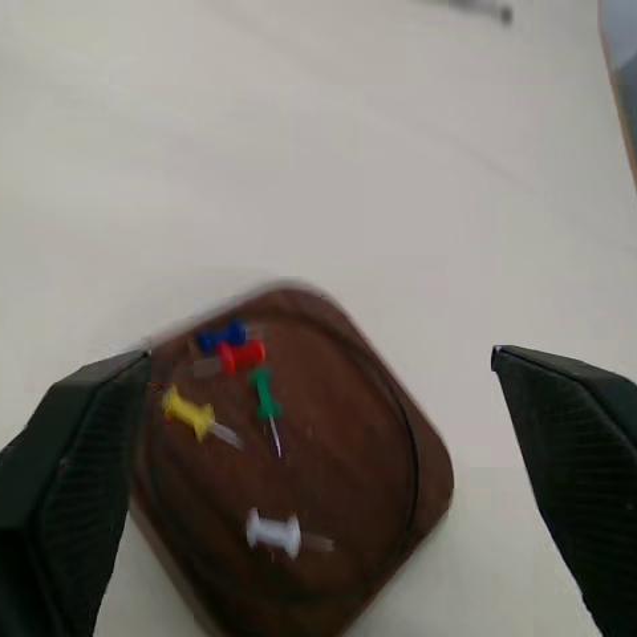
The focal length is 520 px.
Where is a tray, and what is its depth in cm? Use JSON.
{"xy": [385, 465], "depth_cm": 17.1}
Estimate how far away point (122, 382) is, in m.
0.08
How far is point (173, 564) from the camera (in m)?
0.14
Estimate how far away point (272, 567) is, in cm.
14.4
